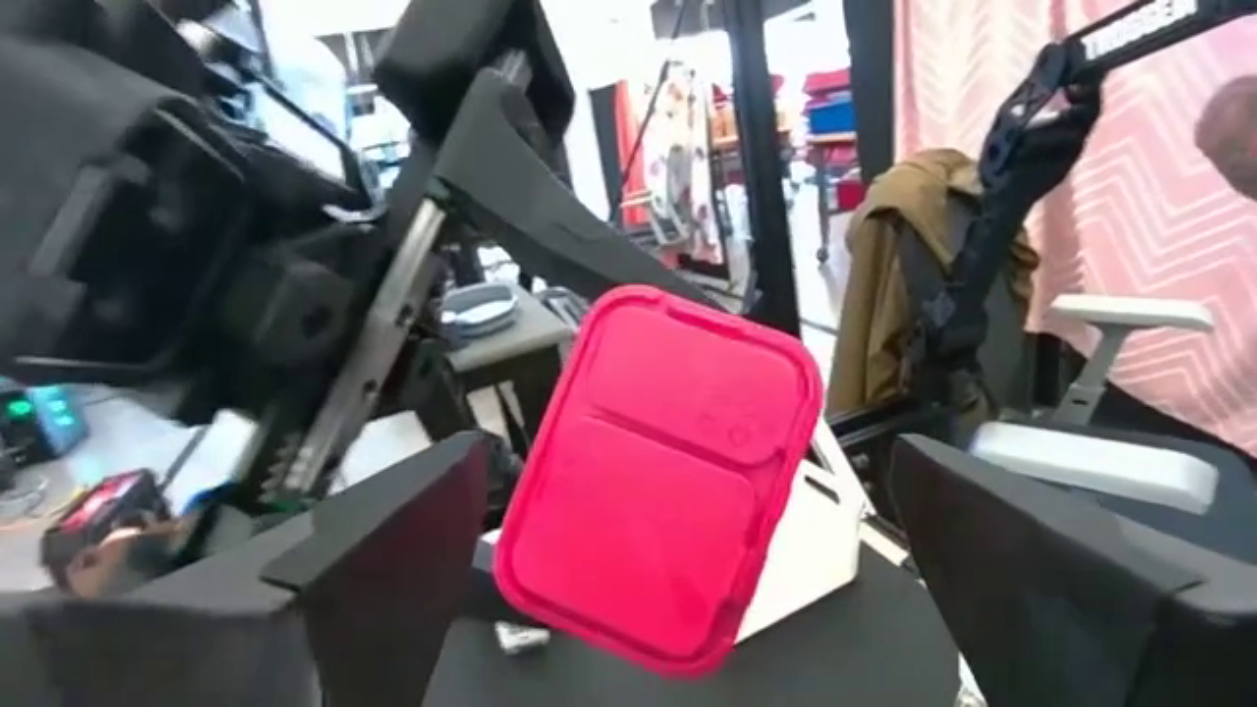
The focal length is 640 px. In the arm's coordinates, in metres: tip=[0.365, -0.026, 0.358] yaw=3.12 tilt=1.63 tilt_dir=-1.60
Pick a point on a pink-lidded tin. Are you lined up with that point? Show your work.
Pink-lidded tin: pixel (658, 478)
Where the gripper would land if lowered vertically: (704, 528)
Error right in the image ~ -0.006 m
Error up in the image ~ 0.005 m
Image right, in the arm's axes = (cos(yaw), sin(yaw)) = (cos(3.12), sin(3.12)) = (-1.000, 0.022)
Image up, in the arm's axes = (-sin(yaw), cos(yaw)) = (-0.022, -1.000)
Move = error right * image right + error up * image up = -0.006 * (-1.000, 0.022) + 0.005 * (-0.022, -1.000) = (0.006, -0.005) m
New position = tip + move = (0.365, -0.026) + (0.006, -0.005) = (0.371, -0.031) m
Length of the move = sqrt(0.006**2 + (-0.005)**2) = 0.008 m
Lined up (within 0.02 m)? 0.008 < 0.02, so yes
